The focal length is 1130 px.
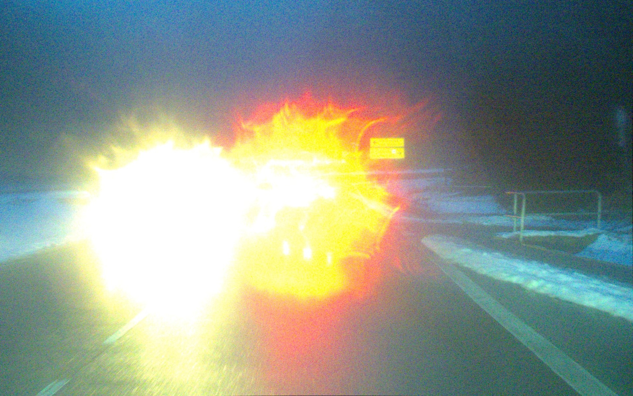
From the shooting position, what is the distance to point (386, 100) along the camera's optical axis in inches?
2859

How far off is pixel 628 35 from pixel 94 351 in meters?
16.7

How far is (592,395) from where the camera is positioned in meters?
8.16

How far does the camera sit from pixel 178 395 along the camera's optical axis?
8107 mm

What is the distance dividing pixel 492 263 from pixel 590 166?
1757 cm

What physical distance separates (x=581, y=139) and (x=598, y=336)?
24.6 metres

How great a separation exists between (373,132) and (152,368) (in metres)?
64.1

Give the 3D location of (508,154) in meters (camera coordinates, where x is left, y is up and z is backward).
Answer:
(-6.08, 1.21, -35.46)

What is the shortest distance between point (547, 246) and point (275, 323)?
41.7 feet

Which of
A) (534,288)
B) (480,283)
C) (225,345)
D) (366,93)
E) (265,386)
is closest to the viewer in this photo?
(265,386)

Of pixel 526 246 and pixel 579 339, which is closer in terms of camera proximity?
pixel 579 339

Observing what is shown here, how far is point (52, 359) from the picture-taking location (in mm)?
9800

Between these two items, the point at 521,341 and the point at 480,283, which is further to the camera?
the point at 480,283

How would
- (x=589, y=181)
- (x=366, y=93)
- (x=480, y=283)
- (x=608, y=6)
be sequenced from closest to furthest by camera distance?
(x=480, y=283) → (x=608, y=6) → (x=589, y=181) → (x=366, y=93)

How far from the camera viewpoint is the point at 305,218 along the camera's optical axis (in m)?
33.1

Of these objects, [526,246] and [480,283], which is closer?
[480,283]

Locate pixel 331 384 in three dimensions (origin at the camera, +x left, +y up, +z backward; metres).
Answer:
(-0.13, -1.42, -8.50)

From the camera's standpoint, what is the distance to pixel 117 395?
26.3 feet

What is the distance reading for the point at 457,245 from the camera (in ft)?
70.9

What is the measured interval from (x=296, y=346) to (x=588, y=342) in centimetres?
278

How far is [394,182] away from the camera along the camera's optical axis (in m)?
72.8

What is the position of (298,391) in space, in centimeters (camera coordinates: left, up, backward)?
(12, -142, -819)

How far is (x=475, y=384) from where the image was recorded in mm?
8538
